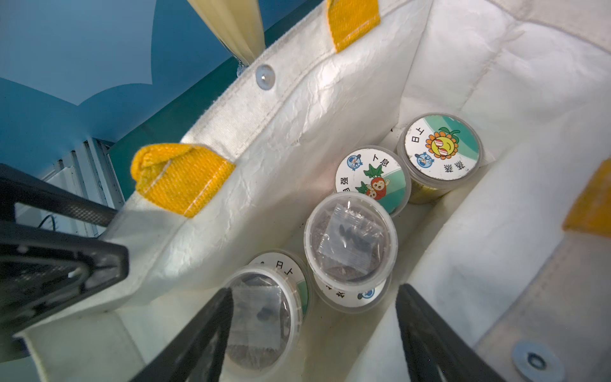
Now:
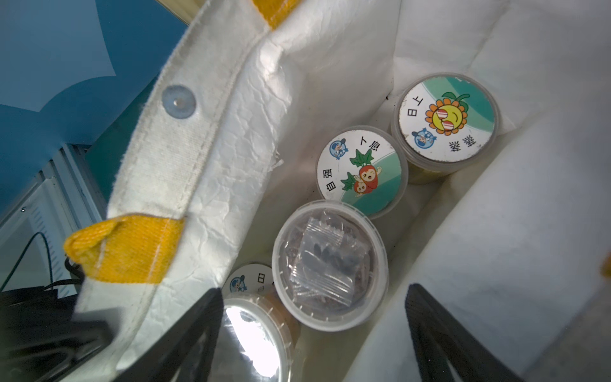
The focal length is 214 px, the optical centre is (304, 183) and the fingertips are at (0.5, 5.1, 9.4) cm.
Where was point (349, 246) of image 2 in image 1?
[368, 227]
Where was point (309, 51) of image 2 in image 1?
[355, 77]
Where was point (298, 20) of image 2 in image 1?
[354, 51]
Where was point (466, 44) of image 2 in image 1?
[459, 92]
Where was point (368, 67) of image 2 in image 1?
[384, 102]
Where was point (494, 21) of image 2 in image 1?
[479, 77]
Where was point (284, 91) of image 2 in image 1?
[326, 102]
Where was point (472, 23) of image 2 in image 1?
[464, 77]
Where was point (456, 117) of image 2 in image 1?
[449, 146]
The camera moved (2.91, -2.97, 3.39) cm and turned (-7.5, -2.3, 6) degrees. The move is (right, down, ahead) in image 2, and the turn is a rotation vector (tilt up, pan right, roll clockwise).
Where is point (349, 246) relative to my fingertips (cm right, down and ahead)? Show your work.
In image 1: (368, 227)
Lens distortion: small
Corrected for the turn = (368, 227) rotated by (7.5, 2.3, -6) degrees = (379, 192)
Disparity in y = 192 − 246 = -54 px
Pixels from centre = 192 − 183 = 9 px
Depth = (focal length × move down − pixels from centre × move ahead) ÷ disparity = (214 × (-2.97) − 9 × 3.39) ÷ (-54) = (-635.58 − 30.51) ÷ (-54) = -666.09 ÷ (-54) = 12.3 cm
Right of the camera ≈ 2.6 cm
Down from the camera ≈ 3.4 cm
Offset = (right, down, depth) − fingertips = (2.6, 3.4, 12.3) − (0.5, 5.1, 9.4) = (2.1, -1.7, 2.9) cm
Would the fingertips close on that exact spot? no
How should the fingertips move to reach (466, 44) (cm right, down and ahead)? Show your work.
In image 1: (459, 92)
Lens distortion: small
Corrected for the turn = (459, 92) rotated by (7.5, 2.3, -6) degrees = (472, 35)
Disparity in y = 35 − 44 = -9 px, too small to triangulate
Estimated depth ≈ 15.1 cm
Right of the camera ≈ 11.4 cm
Down from the camera ≈ -9.2 cm
Offset = (right, down, depth) − fingertips = (11.4, -9.2, 15.1) − (0.5, 5.1, 9.4) = (10.9, -14.3, 5.7) cm
Would the fingertips close on that exact spot? no
